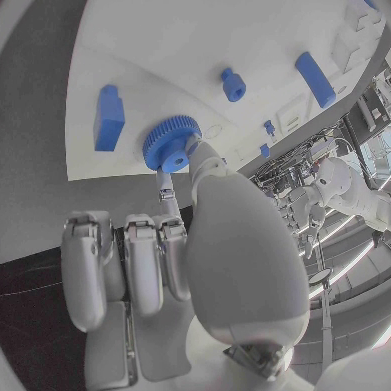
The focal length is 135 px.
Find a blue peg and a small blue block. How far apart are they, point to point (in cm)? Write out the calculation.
Blue peg: at (232, 85), depth ≈ 6.6 cm
Small blue block: at (108, 117), depth ≈ 5.1 cm
Offset in the image plane ≈ 6.6 cm
Depth offset = 6.6 − 5.1 = 1.5 cm
Distance = √(offset in the image plane² + depth offset²) = √(6.6² + 1.5²) = 6.8 cm
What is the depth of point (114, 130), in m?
0.058
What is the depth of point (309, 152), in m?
0.715
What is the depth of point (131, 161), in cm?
13.2
